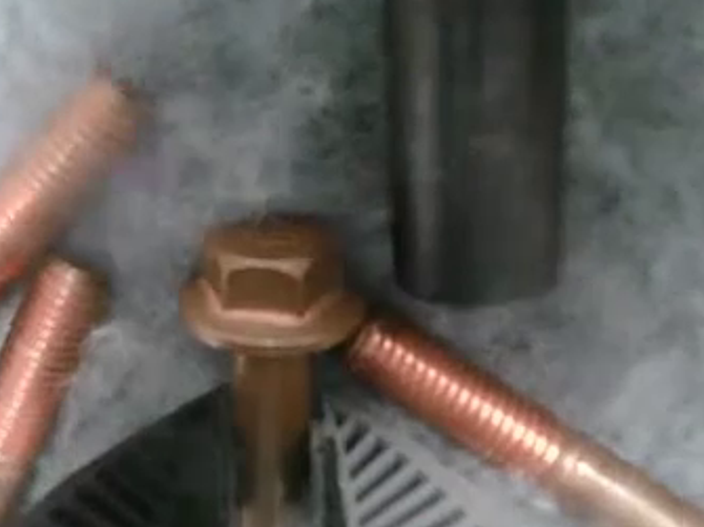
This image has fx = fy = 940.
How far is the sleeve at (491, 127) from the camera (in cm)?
9.0
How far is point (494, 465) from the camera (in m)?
0.115
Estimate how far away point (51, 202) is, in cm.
10.5
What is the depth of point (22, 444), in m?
0.118
